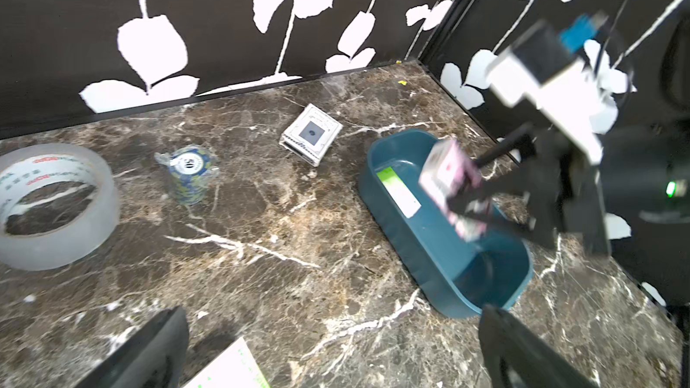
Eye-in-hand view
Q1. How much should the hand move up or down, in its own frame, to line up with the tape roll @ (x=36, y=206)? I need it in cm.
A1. 8.0 centimetres down.

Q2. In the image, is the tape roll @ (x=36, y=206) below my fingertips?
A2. No.

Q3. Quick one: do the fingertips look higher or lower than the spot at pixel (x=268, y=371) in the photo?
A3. Higher.

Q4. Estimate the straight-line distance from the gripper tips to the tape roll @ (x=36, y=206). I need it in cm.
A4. Roughly 34.8 centimetres.

